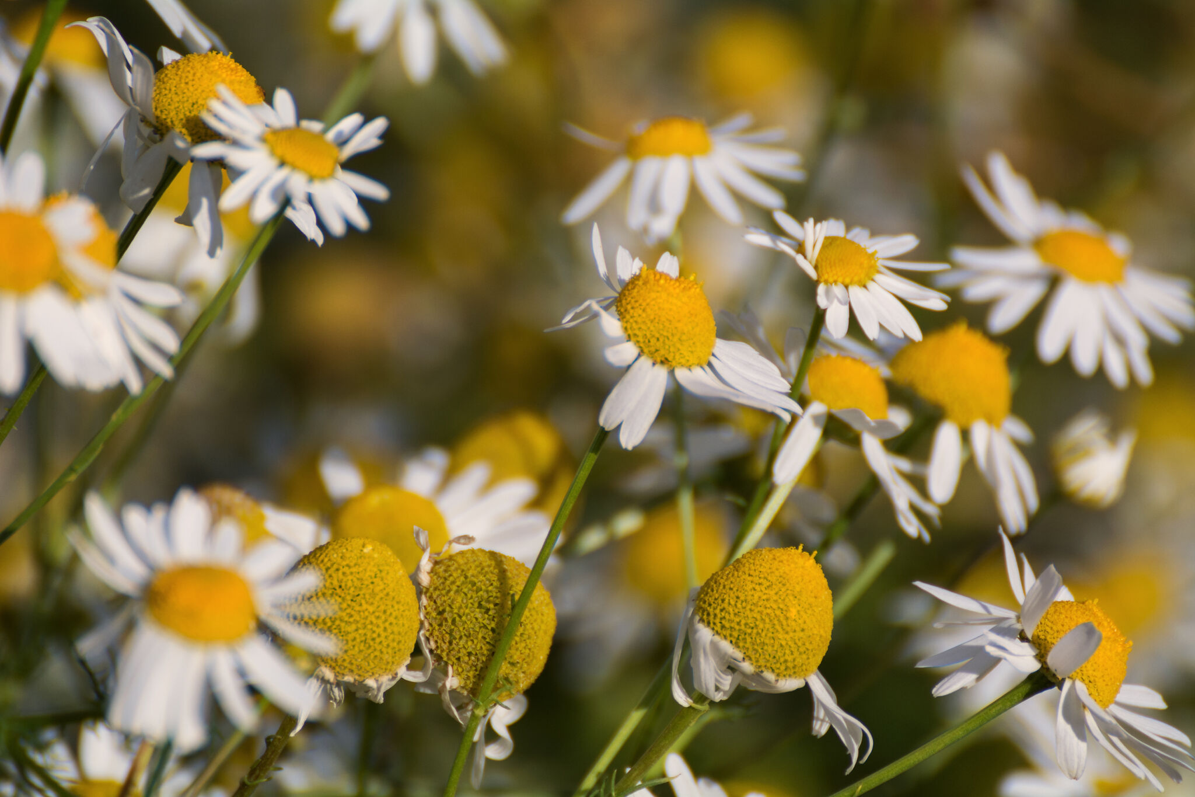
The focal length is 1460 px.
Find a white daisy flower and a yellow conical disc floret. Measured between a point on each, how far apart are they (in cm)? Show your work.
White daisy flower: at (195, 618), depth ≈ 8.1 cm
Yellow conical disc floret: at (483, 619), depth ≈ 9.6 cm
Gap across the image ≈ 1.5 cm
Depth gap = 9.6 - 8.1 = 1.5 cm
Distance = √(gap across the image² + depth gap²) = √(1.5² + 1.5²) = 2.1 cm
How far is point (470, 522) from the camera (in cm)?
12.1
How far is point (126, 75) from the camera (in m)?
0.099
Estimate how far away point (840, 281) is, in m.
0.105
